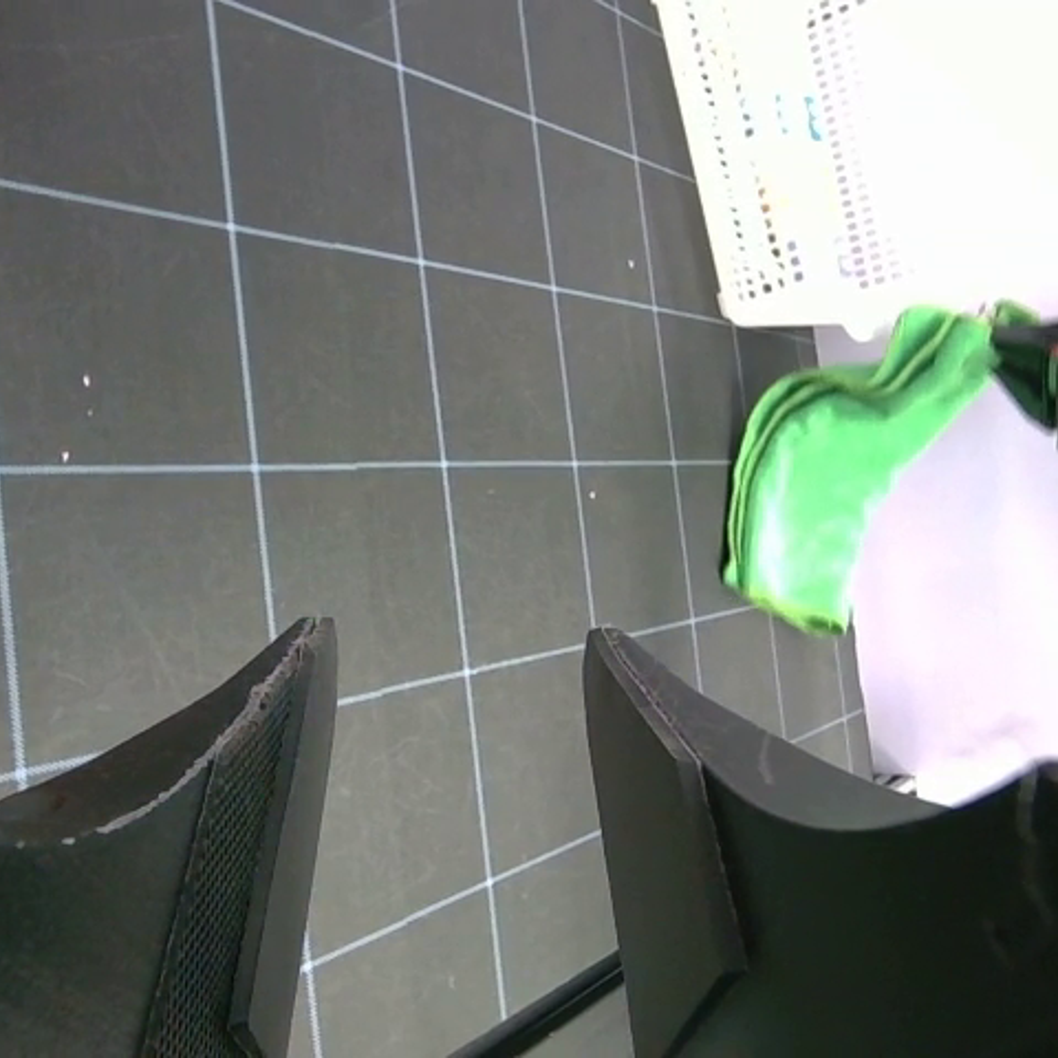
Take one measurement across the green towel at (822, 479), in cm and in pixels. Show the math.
Actual size ~ 23.3 cm
Edges: (750, 601), (927, 306)
Size in the image = sqrt((927 - 750)**2 + (601 - 306)**2) = 344 px
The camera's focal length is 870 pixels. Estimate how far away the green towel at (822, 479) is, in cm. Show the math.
Depth = focal length * actual size / size in the image = 870 * 23.3 / 344 = 58.9 cm
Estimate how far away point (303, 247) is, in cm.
40.7
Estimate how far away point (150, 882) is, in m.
0.061
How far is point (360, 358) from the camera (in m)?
0.423
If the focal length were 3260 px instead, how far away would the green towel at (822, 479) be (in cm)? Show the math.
Depth = focal length * actual size / size in the image = 3260 * 23.3 / 344 = 220.8 cm
